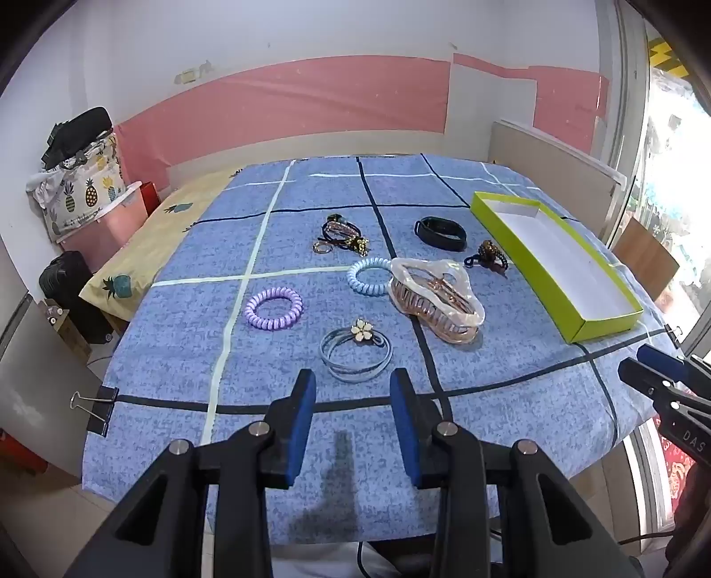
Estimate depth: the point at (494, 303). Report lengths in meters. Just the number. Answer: 0.242
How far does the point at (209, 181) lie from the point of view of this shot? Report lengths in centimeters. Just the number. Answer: 130.8
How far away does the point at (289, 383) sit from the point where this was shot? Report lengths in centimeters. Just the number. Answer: 18.4
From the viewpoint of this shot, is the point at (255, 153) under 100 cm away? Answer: No.
